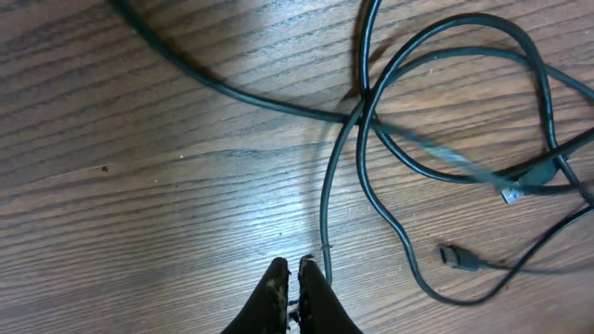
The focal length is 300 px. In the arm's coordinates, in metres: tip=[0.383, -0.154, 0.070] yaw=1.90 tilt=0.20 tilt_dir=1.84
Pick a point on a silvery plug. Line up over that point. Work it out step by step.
Silvery plug: pixel (514, 192)
Where the gripper would land: (267, 165)
Offset right in the picture ~ 0.174 m
Offset up in the picture ~ -0.036 m
Picture right, in the arm's axes = (cos(yaw), sin(yaw)) = (cos(1.90), sin(1.90)) = (-0.323, 0.946)
Picture up, in the arm's axes = (-sin(yaw), cos(yaw)) = (-0.946, -0.323)
Move = offset right * picture right + offset up * picture up = 0.174 * (-0.323, 0.946) + (-0.036) * (-0.946, -0.323) = (-0.022, 0.176) m
Goal = tip + move = (0.383, -0.154) + (-0.022, 0.176) = (0.361, 0.022) m
Distance to move = sqrt((-0.022)**2 + 0.176**2) = 0.177 m
Lined up already (within 0.02 m)? 0.177 >= 0.02, so no
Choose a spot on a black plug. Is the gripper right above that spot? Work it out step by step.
Black plug: pixel (458, 257)
Where the gripper would land: (267, 165)
Offset right in the picture ~ 0.140 m
Offset up in the picture ~ -0.086 m
Picture right, in the arm's axes = (cos(yaw), sin(yaw)) = (cos(1.90), sin(1.90)) = (-0.323, 0.946)
Picture up, in the arm's axes = (-sin(yaw), cos(yaw)) = (-0.946, -0.323)
Move = offset right * picture right + offset up * picture up = 0.140 * (-0.323, 0.946) + (-0.086) * (-0.946, -0.323) = (0.036, 0.160) m
Goal = tip + move = (0.383, -0.154) + (0.036, 0.160) = (0.419, 0.006) m
Distance to move = sqrt(0.036**2 + 0.160**2) = 0.164 m
Lined up (within 0.02 m)? 0.164 >= 0.02, so no
